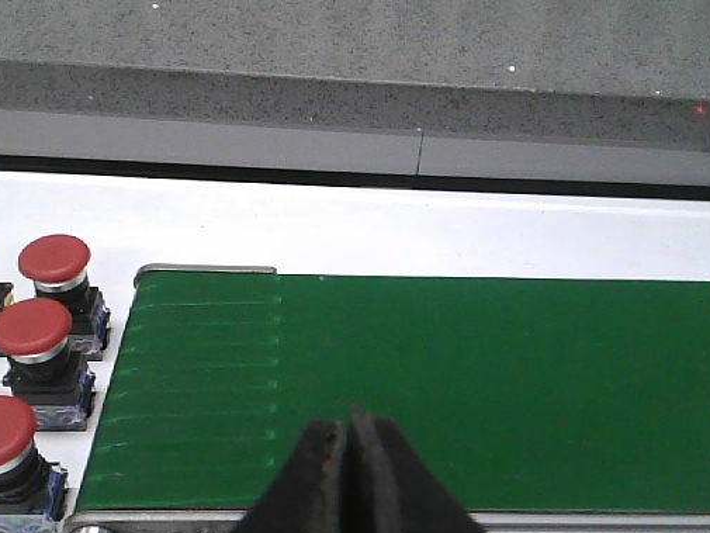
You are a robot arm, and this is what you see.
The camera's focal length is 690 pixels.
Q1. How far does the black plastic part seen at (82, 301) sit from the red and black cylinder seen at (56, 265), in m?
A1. roughly 0.030 m

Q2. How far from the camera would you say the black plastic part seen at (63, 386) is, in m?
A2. roughly 0.372 m

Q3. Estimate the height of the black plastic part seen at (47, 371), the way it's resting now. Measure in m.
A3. roughly 0.056 m

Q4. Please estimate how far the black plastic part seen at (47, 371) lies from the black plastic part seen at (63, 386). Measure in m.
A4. roughly 0.014 m

